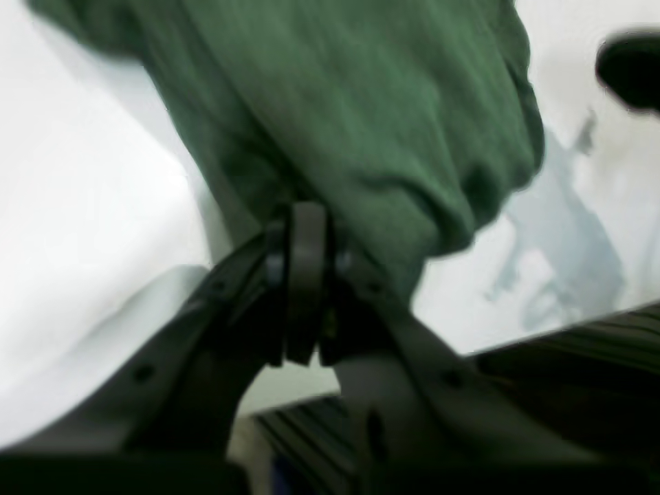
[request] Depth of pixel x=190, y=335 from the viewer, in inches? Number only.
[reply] 2.8
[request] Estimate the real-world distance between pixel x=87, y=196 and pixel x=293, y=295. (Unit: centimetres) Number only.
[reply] 10.4
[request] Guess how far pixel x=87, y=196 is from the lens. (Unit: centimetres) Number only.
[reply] 14.1
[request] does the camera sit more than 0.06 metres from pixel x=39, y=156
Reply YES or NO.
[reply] YES
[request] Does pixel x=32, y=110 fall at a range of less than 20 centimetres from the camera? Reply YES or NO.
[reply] YES
